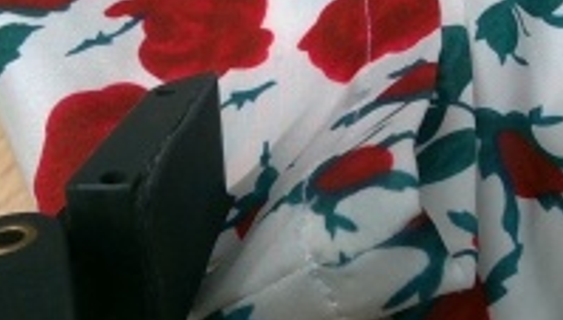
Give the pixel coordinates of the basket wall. Basket wall not visible
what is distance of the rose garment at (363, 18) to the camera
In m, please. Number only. 0.117
